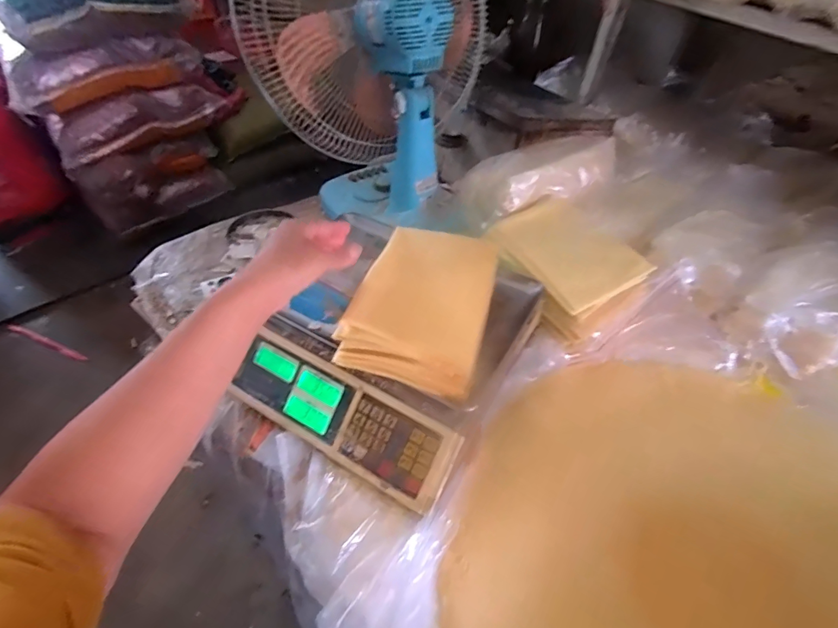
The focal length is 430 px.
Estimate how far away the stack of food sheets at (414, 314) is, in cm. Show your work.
Opposite edges: (434, 231), (396, 381)
Actual span ~ 17.9 cm
Span in pixels = sqrt((434 - 396)**2 + (381 - 231)**2) = 155 px
Depth = focal length * actual span / span in pixels = 430 * 17.9 / 155 = 49.7 cm
